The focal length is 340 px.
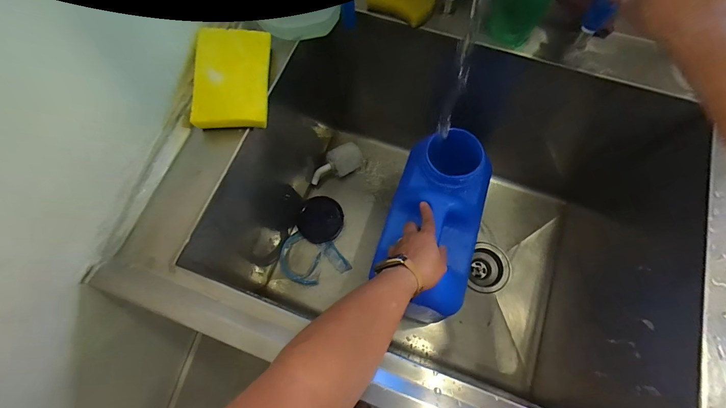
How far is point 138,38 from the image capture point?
0.414 metres

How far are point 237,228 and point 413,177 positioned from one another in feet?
1.305

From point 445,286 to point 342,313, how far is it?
0.890 ft

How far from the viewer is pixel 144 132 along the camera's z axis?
437 millimetres

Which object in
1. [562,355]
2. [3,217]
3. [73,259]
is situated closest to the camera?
[3,217]

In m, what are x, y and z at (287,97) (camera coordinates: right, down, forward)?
(-0.177, -0.251, 0.811)

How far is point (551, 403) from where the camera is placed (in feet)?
2.101

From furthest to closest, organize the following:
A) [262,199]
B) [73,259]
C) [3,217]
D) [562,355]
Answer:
[262,199]
[562,355]
[73,259]
[3,217]

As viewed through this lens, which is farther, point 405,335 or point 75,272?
point 405,335

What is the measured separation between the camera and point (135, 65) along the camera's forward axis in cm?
41.2

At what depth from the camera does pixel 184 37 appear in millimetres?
467

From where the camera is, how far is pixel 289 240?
2.665 feet

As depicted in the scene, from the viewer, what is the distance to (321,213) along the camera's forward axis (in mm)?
797

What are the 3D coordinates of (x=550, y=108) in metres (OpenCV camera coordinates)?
(0.478, -0.243, 0.877)

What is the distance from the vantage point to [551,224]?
0.827 m

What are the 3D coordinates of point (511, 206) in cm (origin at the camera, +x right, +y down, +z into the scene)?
(36.7, 0.7, 85.2)

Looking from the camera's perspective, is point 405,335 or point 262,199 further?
point 262,199

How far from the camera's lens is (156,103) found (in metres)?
0.439

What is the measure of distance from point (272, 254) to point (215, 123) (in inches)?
15.88

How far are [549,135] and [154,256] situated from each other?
0.918 metres

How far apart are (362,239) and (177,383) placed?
1.553 feet

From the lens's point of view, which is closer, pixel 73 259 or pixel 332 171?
pixel 73 259

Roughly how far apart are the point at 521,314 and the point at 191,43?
0.800 m
